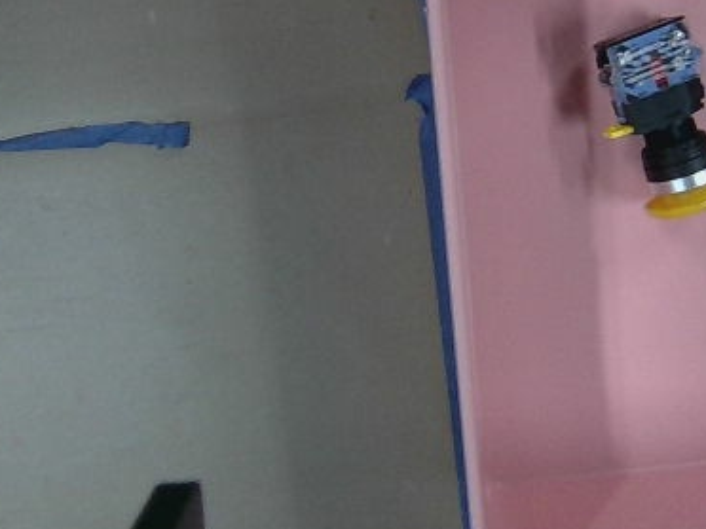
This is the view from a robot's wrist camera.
The button at (x=667, y=120) — how much sideways and how much up or down to line up? In centimeters, please. No need to be exact.
Right: 9 centimeters; up: 6 centimeters.
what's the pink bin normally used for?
holding or sorting items
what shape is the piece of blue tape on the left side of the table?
long thin strip
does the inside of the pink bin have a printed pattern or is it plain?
It's plain pink with a smooth surface and no printed pattern.
